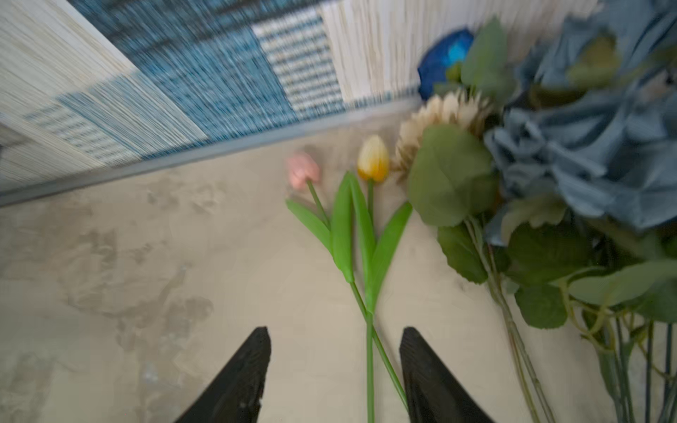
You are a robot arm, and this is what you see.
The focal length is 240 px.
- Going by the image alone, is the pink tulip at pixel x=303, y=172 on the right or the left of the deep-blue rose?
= left
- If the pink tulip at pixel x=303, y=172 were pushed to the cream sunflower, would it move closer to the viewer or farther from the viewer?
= closer
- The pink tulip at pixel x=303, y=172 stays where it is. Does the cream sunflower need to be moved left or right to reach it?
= left
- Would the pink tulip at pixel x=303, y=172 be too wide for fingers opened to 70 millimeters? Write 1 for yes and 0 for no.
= 0
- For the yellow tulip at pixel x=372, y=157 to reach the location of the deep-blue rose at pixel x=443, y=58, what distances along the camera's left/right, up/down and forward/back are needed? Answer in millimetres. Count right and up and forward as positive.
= [70, 91, 3]
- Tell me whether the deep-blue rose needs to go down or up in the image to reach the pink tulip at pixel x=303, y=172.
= down
